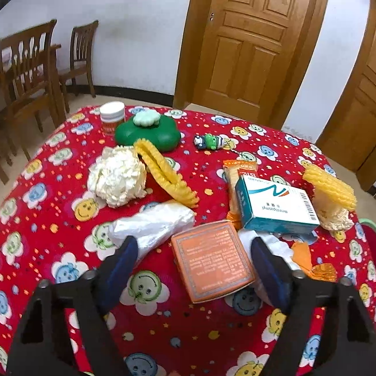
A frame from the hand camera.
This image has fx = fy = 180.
camera to the crinkled silver foil wrapper at [153, 224] distance pls -> Approximately 13.7 cm.
What's the z-distance of the smaller crumpled paper wad at [336, 216] from the camera? -> Roughly 16.2 cm.
I'm checking: the red smiley-flower tablecloth at [53, 231] further than 30 cm from the camera? Reply YES or NO. -> NO
Looking at this photo, what's the depth of the flat orange cardboard box at [212, 261]? -> Around 10.4 cm.
What depth does the camera see the spot at pixel [202, 131] at? -> Approximately 28.3 cm.
